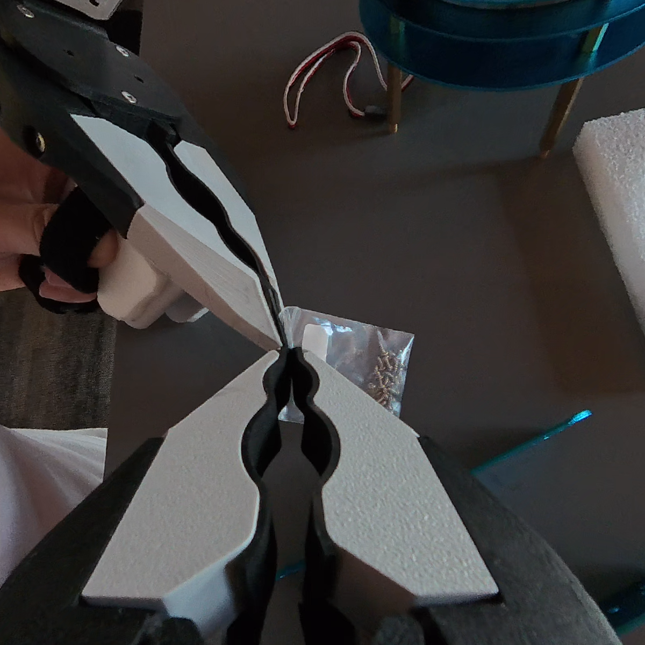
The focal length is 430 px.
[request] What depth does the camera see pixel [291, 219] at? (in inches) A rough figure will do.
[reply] 9 inches.
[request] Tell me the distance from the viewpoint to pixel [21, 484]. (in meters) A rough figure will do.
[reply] 0.19 meters.
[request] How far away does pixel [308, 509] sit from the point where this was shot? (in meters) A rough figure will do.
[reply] 0.16 meters.
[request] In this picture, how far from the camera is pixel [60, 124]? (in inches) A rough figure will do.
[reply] 6 inches.
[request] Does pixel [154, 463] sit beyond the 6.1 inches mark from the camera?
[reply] No.
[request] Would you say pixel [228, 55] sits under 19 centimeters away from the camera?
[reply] No.
